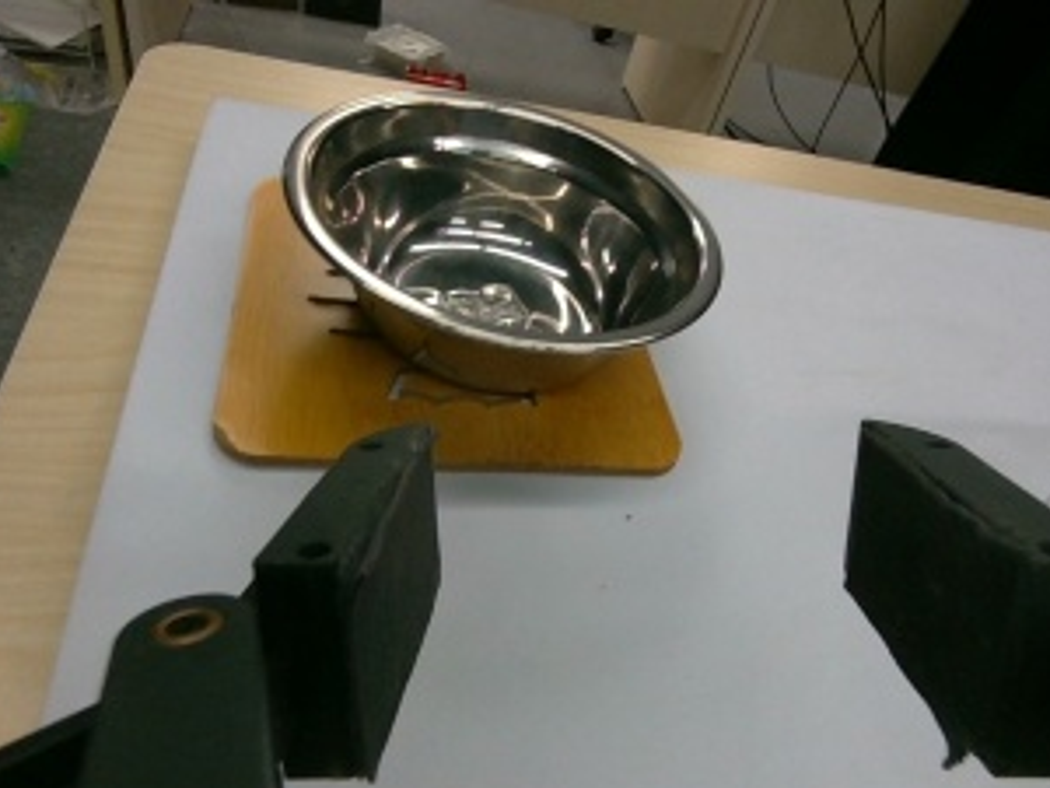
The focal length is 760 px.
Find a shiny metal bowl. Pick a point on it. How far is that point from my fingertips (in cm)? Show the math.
Where the fingertips would meet: pixel (646, 471), depth ≈ 11.4 cm
Shiny metal bowl: pixel (519, 243), depth ≈ 28.3 cm
Ahead = object depth − fingertip depth = 28.3 − 11.4 = 16.9 cm
Right of the fingertips ≈ -3.3 cm
Down from the fingertips ≈ -7.4 cm
Distance = √(ahead² + right² + down²) = √(16.9² + (-3.3)² + (-7.4)²) = 18.7 cm
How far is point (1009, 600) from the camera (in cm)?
7.1
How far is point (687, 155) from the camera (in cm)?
46.3
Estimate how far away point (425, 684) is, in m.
0.176
